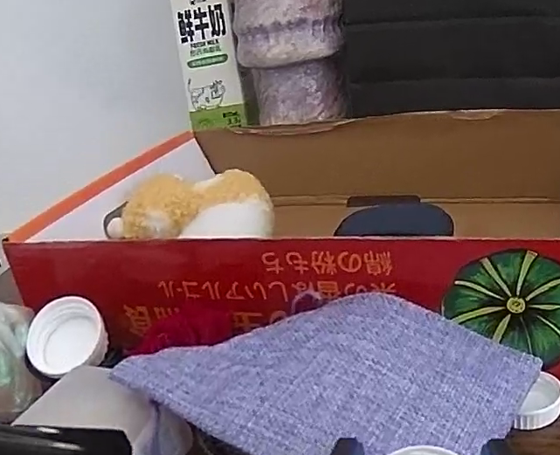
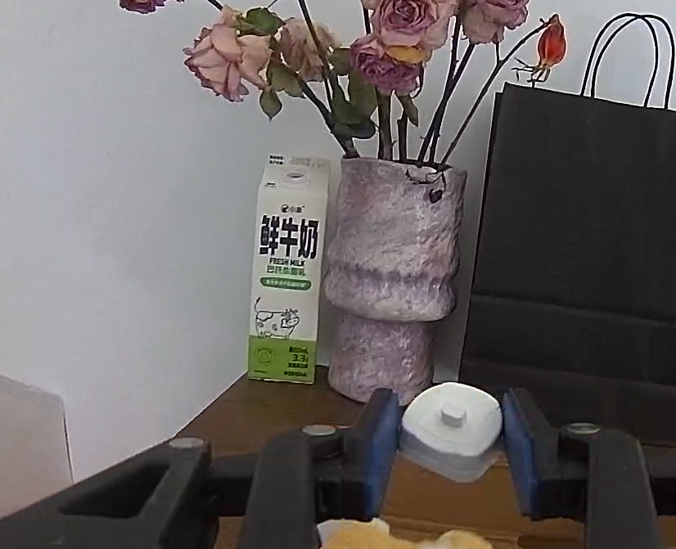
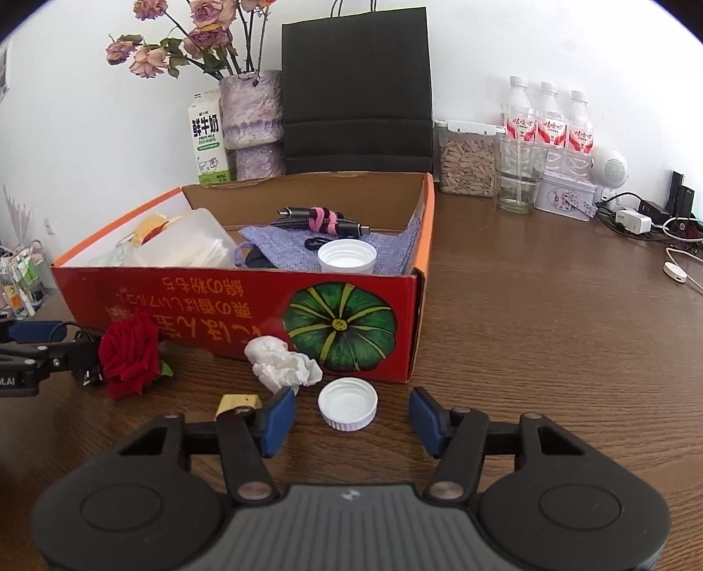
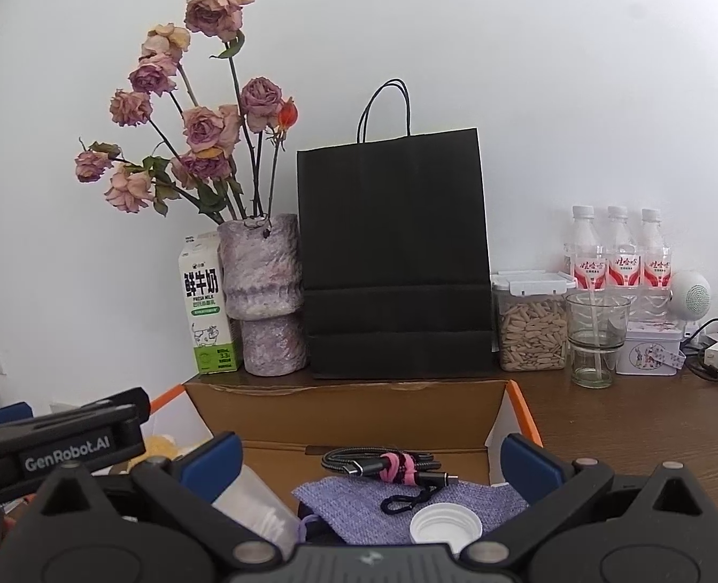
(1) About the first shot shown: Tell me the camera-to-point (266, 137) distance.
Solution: 52.7 cm
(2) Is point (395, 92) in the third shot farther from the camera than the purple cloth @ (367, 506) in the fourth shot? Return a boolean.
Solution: true
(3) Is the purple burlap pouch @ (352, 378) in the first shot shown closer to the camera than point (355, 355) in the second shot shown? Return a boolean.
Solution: true
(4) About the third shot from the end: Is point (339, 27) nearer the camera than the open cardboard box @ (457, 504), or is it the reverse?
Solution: the open cardboard box @ (457, 504)
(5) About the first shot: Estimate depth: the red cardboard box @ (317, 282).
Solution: 28.2 cm
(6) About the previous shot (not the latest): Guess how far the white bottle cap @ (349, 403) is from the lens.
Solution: 16.6 cm
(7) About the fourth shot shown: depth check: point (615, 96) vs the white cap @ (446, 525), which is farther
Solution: point (615, 96)
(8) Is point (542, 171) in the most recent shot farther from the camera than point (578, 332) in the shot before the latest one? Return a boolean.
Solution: true
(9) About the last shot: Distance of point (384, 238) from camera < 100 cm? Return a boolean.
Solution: true
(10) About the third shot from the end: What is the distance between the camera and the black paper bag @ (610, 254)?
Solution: 52.8 cm
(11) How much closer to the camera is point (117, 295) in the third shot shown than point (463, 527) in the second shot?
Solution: 19.7 cm
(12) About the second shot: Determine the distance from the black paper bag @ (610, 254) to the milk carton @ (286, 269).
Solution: 32.0 cm
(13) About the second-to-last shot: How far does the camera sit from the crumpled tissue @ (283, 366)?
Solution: 17.0 cm
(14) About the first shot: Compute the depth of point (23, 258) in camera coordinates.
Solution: 36.0 cm
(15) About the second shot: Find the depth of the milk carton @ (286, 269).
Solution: 62.6 cm
